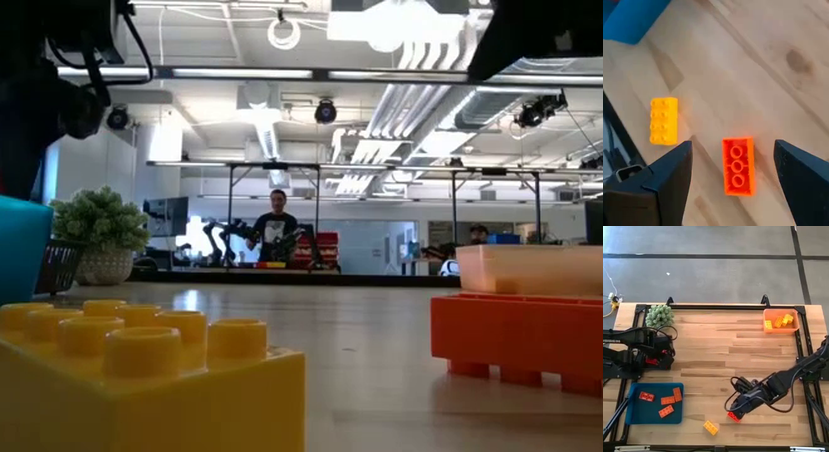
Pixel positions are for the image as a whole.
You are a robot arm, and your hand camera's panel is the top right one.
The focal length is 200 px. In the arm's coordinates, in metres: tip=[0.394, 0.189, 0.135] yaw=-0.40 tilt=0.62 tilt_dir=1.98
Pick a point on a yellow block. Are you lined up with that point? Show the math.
Yellow block: pixel (664, 120)
Where the gripper would land if lowered straight down: (781, 135)
Offset right in the image ≈ -0.146 m
Offset up in the image ≈ 0.016 m
Image right, in the arm's axes = (cos(yaw), sin(yaw)) = (cos(-0.40), sin(-0.40)) = (0.921, -0.389)
Image up, in the arm's axes = (-sin(yaw), cos(yaw)) = (0.389, 0.921)
Move = offset right · image right + offset up · image up = -0.146 · (0.921, -0.389) + 0.016 · (0.389, 0.921) = (-0.128, 0.072) m
New position = tip + move = (0.394, 0.189) + (-0.128, 0.072) = (0.266, 0.261) m
Length of the move = √((-0.128)² + 0.072²) = 0.147 m
Lined up (within 0.02 m)? 0.147 ≥ 0.02, so no
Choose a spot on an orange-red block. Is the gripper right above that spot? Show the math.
Orange-red block: pixel (738, 166)
Where the gripper would land if lowered straight down: (781, 135)
Offset right in the image ≈ -0.044 m
Offset up in the image ≈ -0.036 m
Image right, in the arm's axes = (cos(yaw), sin(yaw)) = (cos(-0.40), sin(-0.40)) = (0.921, -0.389)
Image up, in the arm's axes = (-sin(yaw), cos(yaw)) = (0.389, 0.921)
Move = offset right · image right + offset up · image up = -0.044 · (0.921, -0.389) + (-0.036) · (0.389, 0.921) = (-0.055, -0.016) m
New position = tip + move = (0.394, 0.189) + (-0.055, -0.016) = (0.339, 0.173) m
Length of the move = √((-0.055)² + (-0.016)²) = 0.057 m
Lined up (within 0.02 m)? 0.057 ≥ 0.02, so no
